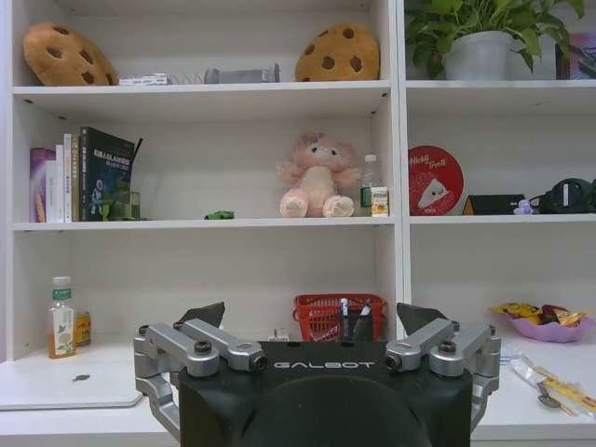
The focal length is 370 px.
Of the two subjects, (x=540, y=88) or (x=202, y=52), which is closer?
(x=540, y=88)

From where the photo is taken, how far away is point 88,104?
3.254 ft

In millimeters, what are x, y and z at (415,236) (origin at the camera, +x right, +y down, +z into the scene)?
(385, 28, 1147)

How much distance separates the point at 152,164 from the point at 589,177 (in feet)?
4.55

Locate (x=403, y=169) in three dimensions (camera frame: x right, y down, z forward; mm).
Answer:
(276, -144, 914)

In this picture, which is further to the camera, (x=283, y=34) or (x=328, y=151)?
(x=283, y=34)

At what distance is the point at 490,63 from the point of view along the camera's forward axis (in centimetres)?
94.2

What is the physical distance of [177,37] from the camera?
1163 millimetres

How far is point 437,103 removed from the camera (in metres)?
1.03

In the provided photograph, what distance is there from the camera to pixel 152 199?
1.15 meters

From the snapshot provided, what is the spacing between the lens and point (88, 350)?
0.97 meters

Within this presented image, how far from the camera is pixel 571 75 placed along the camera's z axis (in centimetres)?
102.4

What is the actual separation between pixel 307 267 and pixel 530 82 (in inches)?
30.91

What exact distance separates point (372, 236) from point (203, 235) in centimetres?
53.3

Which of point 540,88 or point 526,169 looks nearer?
point 540,88

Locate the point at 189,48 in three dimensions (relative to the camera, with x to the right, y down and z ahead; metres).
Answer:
(-0.335, -0.575, 1.163)

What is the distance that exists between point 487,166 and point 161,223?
995 mm

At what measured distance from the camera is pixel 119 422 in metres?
0.60

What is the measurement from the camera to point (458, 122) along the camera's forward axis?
115.2cm

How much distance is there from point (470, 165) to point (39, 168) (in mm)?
1261

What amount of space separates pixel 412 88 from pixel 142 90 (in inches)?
26.88
